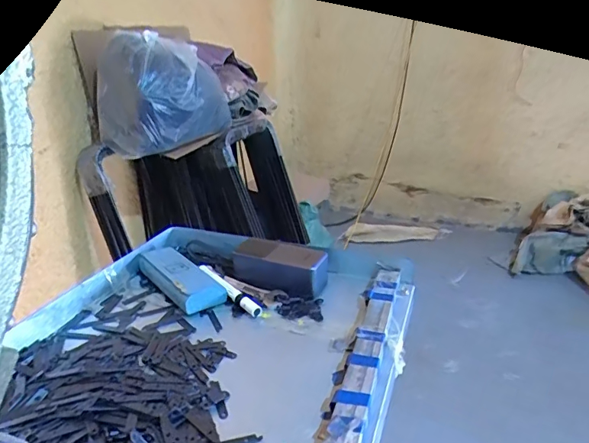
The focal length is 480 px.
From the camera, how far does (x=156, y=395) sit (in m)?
0.470

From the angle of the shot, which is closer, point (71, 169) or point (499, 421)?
point (71, 169)

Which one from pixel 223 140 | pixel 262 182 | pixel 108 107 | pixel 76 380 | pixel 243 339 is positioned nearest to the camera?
pixel 76 380

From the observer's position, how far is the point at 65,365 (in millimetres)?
510

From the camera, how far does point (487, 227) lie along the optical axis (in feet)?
8.706

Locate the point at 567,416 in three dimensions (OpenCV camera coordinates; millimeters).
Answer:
(903, 646, 1588)

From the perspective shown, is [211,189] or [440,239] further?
[440,239]

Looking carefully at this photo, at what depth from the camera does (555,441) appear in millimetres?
1588

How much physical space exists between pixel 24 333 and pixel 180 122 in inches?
35.56

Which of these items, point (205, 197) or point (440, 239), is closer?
point (205, 197)

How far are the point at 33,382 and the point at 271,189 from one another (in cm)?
143.0

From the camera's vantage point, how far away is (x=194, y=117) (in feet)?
4.539

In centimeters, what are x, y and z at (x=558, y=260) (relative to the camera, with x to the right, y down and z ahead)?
(127.1, 18.9, 231.1)

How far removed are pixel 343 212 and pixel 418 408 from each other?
1.331 meters

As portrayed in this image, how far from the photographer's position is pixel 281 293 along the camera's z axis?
0.649 metres

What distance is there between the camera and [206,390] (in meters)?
0.481

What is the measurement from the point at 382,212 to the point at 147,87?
6.057ft

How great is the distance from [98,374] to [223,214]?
4.023ft

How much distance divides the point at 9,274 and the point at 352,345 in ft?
1.348

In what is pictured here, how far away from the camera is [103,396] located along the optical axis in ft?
1.519

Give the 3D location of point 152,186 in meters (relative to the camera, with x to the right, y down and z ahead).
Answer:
(-0.508, -0.125, 1.720)

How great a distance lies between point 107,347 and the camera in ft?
1.786

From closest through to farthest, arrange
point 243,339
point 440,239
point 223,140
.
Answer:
point 243,339
point 223,140
point 440,239
